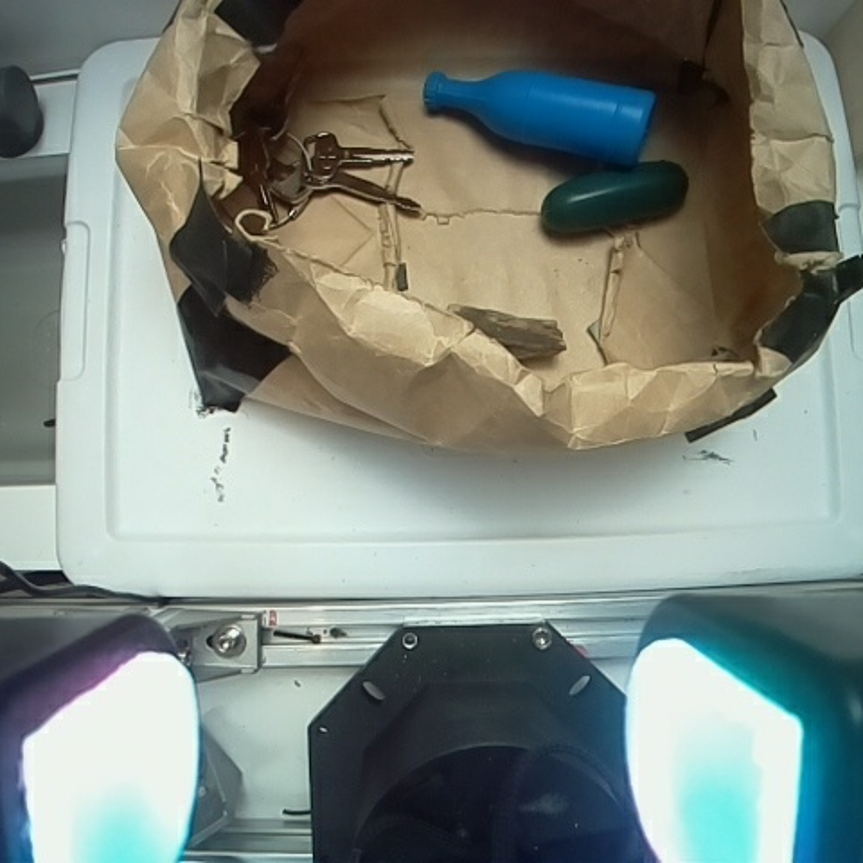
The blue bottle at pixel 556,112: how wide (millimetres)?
Something like 31 millimetres.
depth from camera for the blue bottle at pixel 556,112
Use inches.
It's roughly 10.6 inches from the lens.
